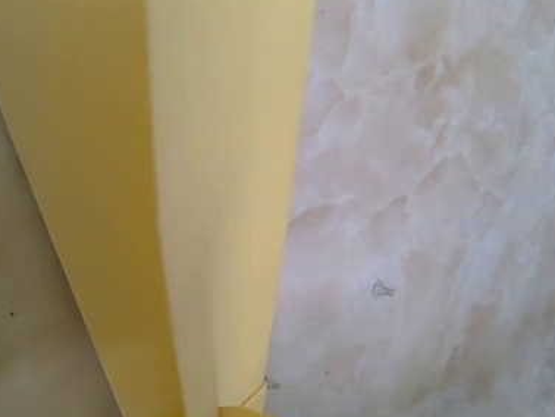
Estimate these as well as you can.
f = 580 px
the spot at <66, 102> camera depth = 3.8 inches
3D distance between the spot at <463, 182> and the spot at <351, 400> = 3.4 inches
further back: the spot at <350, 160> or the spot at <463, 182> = the spot at <463, 182>
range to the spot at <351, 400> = 7.7 inches
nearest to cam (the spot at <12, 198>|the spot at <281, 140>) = the spot at <12, 198>
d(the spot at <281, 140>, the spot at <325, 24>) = 1.2 inches
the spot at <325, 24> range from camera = 5.6 inches
